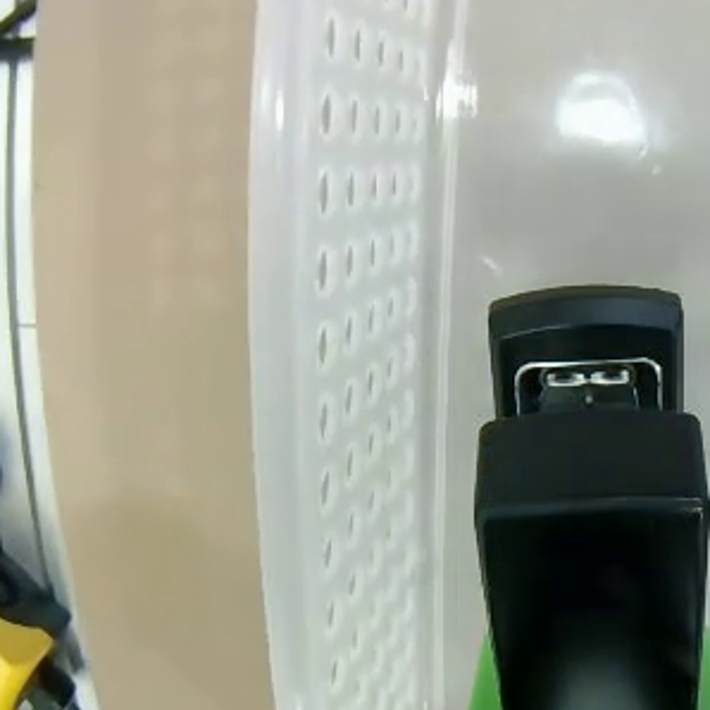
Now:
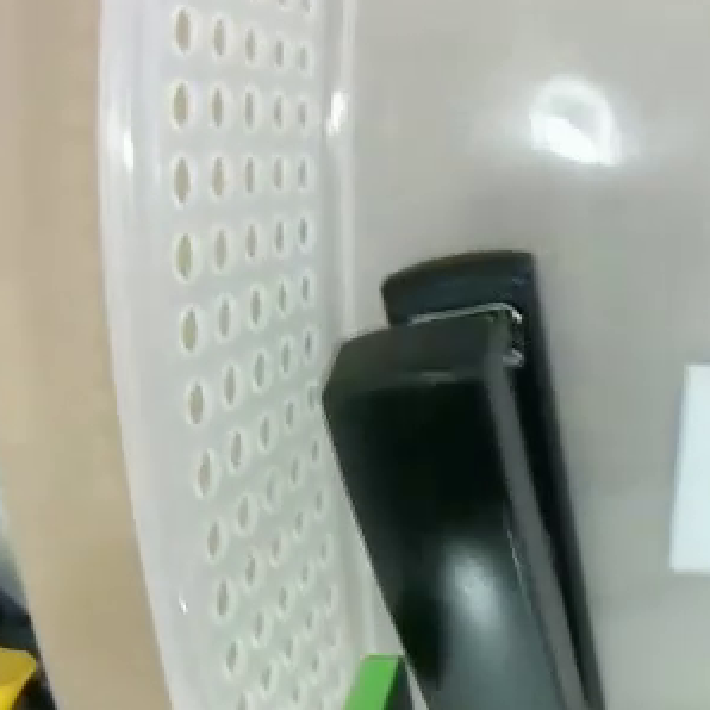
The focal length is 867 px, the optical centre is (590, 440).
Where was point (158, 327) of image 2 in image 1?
[293, 340]
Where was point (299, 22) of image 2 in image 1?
[417, 29]
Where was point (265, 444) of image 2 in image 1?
[370, 457]
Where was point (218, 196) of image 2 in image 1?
[350, 206]
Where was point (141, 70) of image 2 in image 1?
[295, 75]
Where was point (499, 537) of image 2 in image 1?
moved
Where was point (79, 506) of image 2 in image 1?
[139, 497]
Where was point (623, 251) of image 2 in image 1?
out of view
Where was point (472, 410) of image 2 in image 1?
moved
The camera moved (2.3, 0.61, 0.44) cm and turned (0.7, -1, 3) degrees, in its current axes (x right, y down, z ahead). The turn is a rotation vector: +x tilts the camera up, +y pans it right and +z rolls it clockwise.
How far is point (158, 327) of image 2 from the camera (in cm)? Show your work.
Same point in image 1: (293, 340)
Lens distortion: too large to triangulate
Estimated depth ≈ 12.0 cm
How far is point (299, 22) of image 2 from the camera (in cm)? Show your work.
Same point in image 1: (417, 29)
Lens distortion: too large to triangulate
Estimated depth ≈ 15.0 cm
